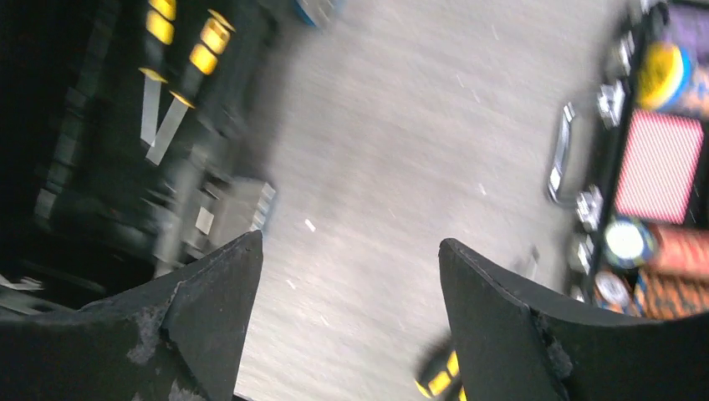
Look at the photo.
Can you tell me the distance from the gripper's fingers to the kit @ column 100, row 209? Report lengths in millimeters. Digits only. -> 322
